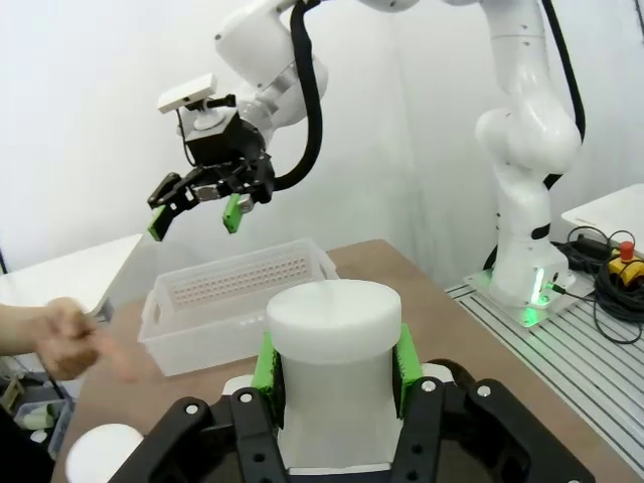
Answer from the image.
Which is at less depth: pixel (x=604, y=82) or pixel (x=137, y=418)? Answer in a sentence.
Of pixel (x=604, y=82) and pixel (x=137, y=418), the shallower in depth is pixel (x=137, y=418).
does pixel (x=265, y=382) exceed 5 cm in distance from the camera
(yes/no)
yes
Tell me the distance between the camera and pixel (x=554, y=410). Answer in a sentence.
The camera sees pixel (x=554, y=410) at a depth of 30.4 cm.
How do pixel (x=36, y=436) and pixel (x=234, y=423) compare, which is closer to the camera? Answer in a sentence.
In the depth comparison of pixel (x=36, y=436) and pixel (x=234, y=423), the closer one is pixel (x=234, y=423).
